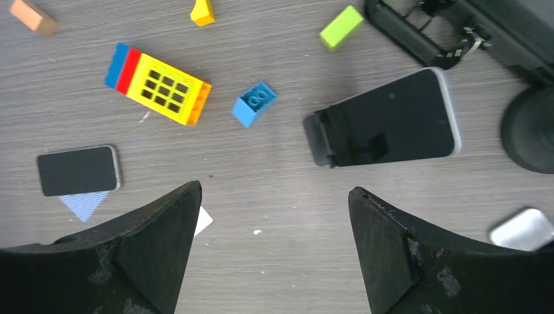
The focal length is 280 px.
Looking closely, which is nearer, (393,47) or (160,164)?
(393,47)

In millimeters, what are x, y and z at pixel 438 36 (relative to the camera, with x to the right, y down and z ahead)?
(199, -150, 348)

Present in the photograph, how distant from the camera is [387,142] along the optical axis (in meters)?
0.259

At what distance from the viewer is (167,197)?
120 millimetres

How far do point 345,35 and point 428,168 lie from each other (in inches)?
8.02

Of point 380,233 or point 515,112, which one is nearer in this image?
point 380,233

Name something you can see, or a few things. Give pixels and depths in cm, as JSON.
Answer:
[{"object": "green block", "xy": [341, 27], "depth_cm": 34.8}]

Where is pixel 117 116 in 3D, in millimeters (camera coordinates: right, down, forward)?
(-247, -63, 431)

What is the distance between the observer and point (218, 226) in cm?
42.6

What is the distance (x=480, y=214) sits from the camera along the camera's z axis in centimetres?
37.0

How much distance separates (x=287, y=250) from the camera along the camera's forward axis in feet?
1.357

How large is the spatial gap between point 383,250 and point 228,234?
353mm

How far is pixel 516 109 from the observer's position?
13.35 inches

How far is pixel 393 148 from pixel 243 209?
240 millimetres

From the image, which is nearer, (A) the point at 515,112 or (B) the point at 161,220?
(B) the point at 161,220

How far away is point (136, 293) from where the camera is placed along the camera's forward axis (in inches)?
3.35

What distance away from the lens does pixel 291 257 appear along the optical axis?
1.358 ft

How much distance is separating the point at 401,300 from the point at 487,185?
36.6 centimetres
